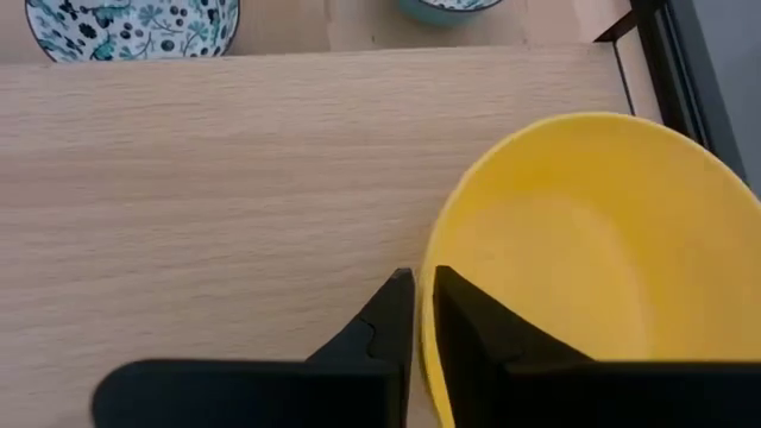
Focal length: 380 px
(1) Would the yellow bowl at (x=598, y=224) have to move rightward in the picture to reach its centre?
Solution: no
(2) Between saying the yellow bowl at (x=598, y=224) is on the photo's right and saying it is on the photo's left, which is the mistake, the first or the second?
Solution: the second
